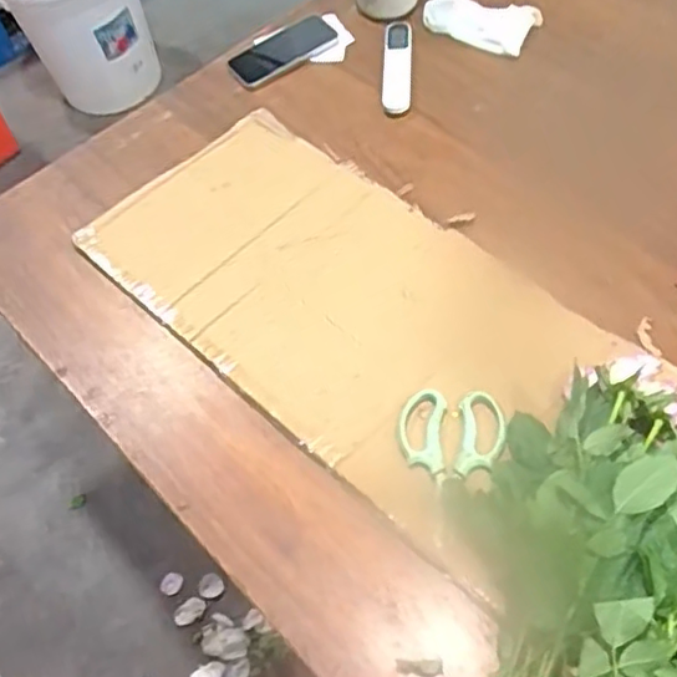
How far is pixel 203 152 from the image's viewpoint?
1.034m

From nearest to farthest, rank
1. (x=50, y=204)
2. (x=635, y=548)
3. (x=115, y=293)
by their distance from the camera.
1. (x=635, y=548)
2. (x=115, y=293)
3. (x=50, y=204)

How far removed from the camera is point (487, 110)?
3.507ft

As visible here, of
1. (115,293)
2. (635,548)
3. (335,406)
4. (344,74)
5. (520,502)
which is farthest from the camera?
(344,74)

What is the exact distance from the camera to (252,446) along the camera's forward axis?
0.740 meters

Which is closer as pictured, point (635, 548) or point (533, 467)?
point (635, 548)

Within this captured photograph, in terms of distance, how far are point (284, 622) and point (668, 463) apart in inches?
14.26

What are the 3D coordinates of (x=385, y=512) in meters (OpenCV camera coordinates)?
(0.043, 0.163, 0.669)

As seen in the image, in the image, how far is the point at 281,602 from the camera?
635mm

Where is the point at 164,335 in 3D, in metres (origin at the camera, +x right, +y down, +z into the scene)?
(-0.194, -0.001, 0.842)

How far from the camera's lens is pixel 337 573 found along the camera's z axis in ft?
2.115

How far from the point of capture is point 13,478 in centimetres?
165.7

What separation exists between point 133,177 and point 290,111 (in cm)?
23.6

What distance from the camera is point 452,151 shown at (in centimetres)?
100.9

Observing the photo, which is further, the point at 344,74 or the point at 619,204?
the point at 344,74

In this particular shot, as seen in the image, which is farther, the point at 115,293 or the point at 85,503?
the point at 85,503

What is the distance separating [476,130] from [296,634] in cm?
72.3

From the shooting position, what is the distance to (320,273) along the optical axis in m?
0.862

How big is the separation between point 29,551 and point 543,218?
1224 mm

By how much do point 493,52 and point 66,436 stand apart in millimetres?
1154

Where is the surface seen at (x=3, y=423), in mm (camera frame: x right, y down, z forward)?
(-775, 203, 1736)

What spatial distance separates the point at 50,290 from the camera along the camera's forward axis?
35.76 inches

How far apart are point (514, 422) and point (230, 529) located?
0.292 metres
